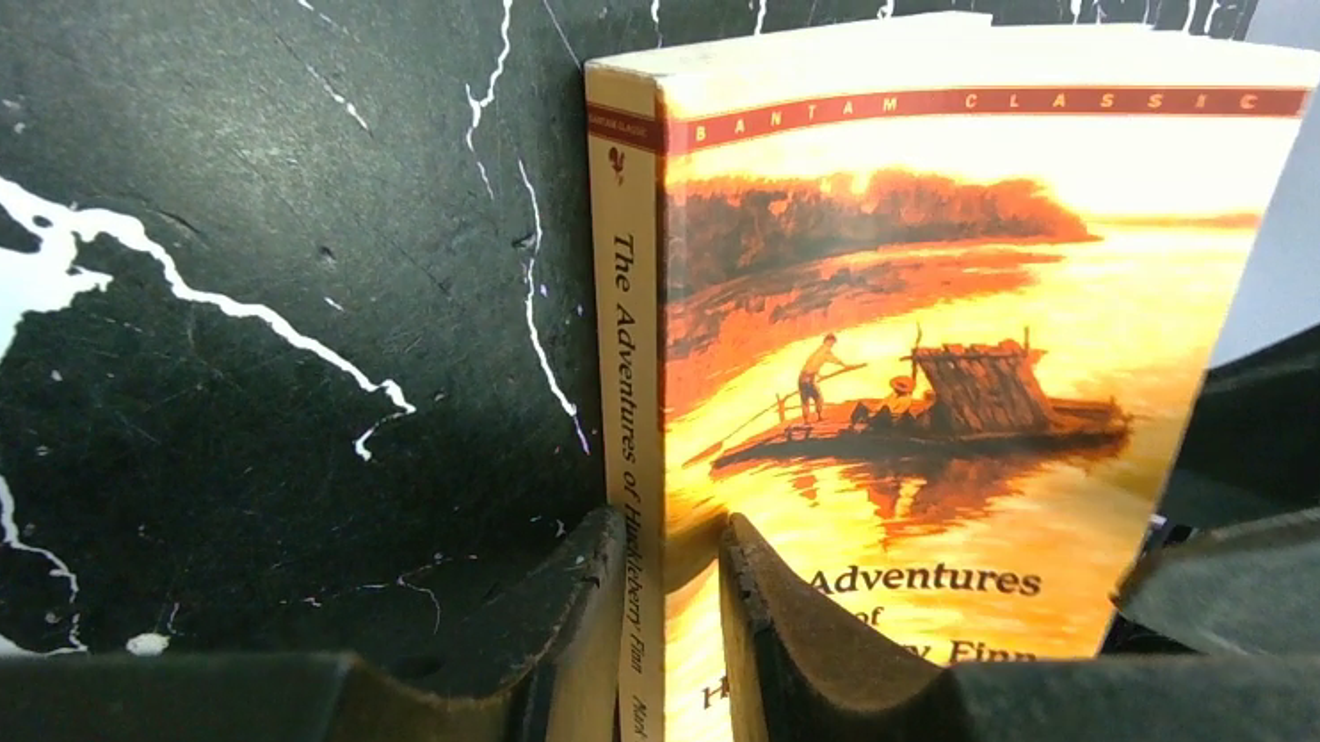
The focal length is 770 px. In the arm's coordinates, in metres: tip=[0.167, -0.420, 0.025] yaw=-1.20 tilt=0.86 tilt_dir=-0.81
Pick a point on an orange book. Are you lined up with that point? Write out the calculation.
Orange book: at (929, 205)
Going straight down, the gripper lands at: (666, 526)
Offset right in the picture: about 0.038 m
Offset up in the picture: about 0.058 m
Picture right, in the arm's axes = (cos(yaw), sin(yaw)) = (cos(-1.20), sin(-1.20)) = (0.362, -0.932)
Picture up, in the arm's axes = (-sin(yaw), cos(yaw)) = (0.932, 0.362)
Move = offset right * picture right + offset up * picture up = 0.038 * (0.362, -0.932) + 0.058 * (0.932, 0.362) = (0.068, -0.014) m
Goal = tip + move = (0.167, -0.420) + (0.068, -0.014) = (0.235, -0.434) m
Distance to move = sqrt(0.068^2 + (-0.014)^2) = 0.069 m
Lined up (within 0.02 m)? 0.069 >= 0.02, so no
